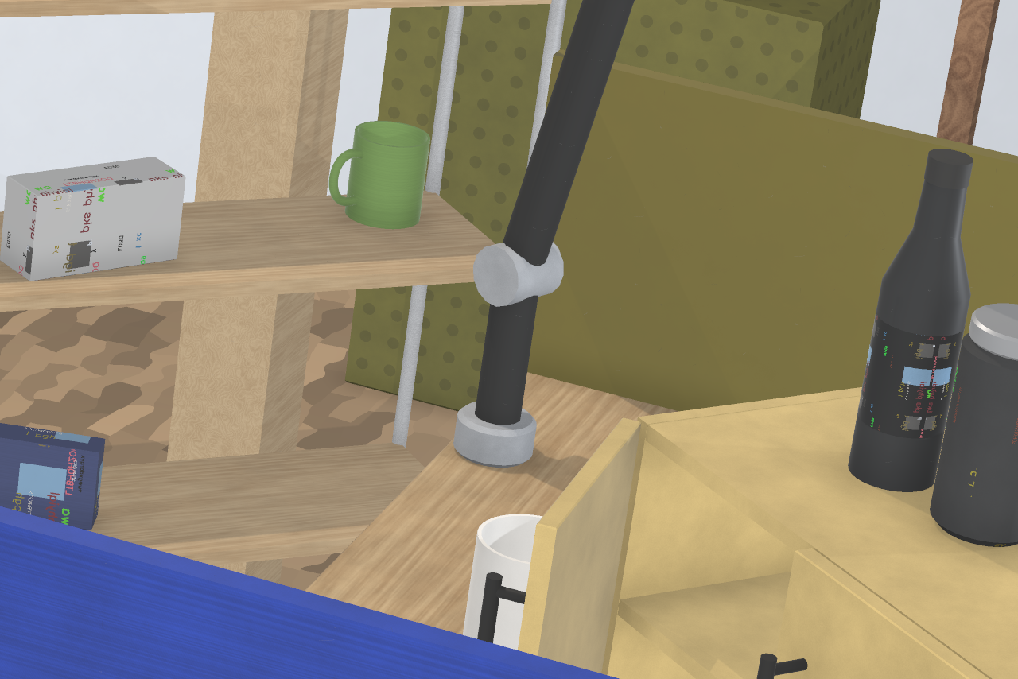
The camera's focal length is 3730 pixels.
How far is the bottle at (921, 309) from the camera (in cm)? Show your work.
Physical size ~ 23.6 cm
Endpoints: (888, 490), (952, 150)
Size in pixels = sqrt((952 - 888)**2 + (490 - 150)**2) = 346 px
Depth = focal length * physical size / size in pixels = 3730 * 23.6 / 346 = 254.4 cm
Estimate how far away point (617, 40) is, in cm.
300.0
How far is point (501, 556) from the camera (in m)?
2.75
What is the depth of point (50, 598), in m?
2.28
